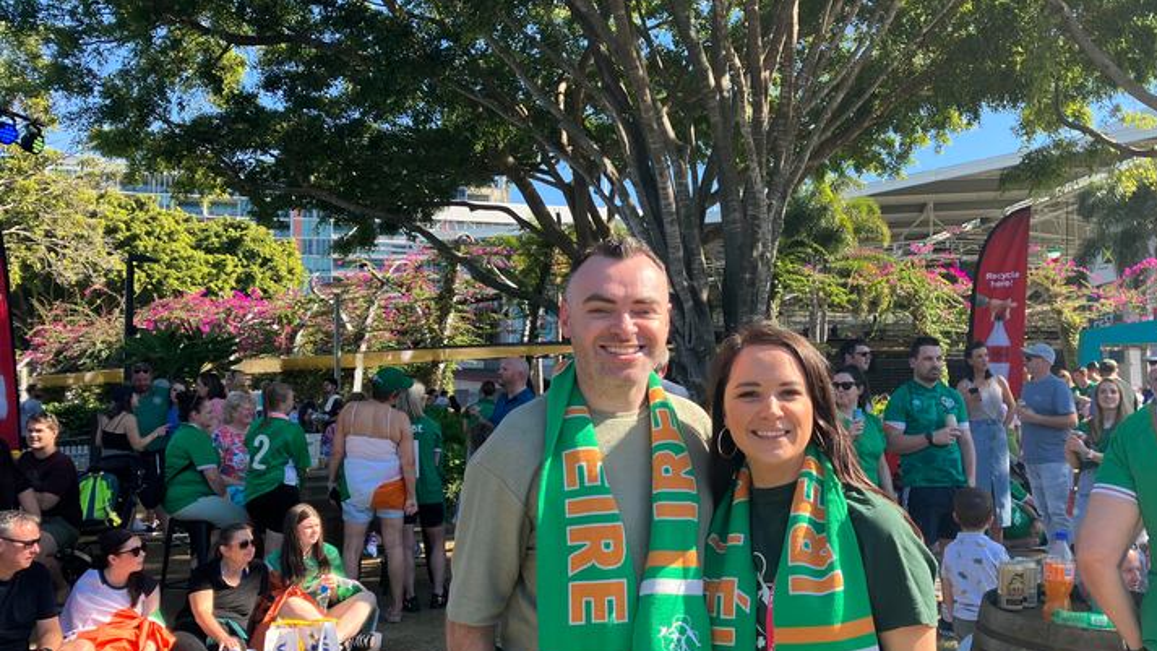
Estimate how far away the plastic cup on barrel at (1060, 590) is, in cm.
300.6
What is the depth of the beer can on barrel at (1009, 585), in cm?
302.9
